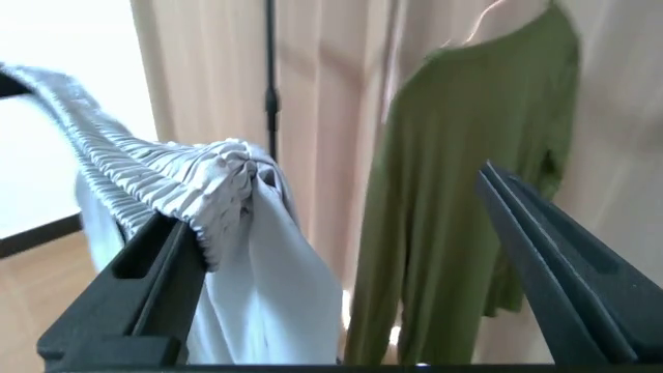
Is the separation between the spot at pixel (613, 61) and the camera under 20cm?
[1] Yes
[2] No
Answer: [2]
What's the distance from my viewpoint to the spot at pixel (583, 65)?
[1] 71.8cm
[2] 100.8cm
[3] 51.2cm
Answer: [3]
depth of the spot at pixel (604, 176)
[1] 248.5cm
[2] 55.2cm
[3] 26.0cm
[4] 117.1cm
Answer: [2]
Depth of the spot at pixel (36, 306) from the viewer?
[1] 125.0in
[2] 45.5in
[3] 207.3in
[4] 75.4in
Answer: [2]
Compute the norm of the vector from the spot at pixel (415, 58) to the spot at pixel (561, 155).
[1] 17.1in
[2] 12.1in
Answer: [2]
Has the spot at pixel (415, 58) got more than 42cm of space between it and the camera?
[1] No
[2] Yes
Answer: [2]
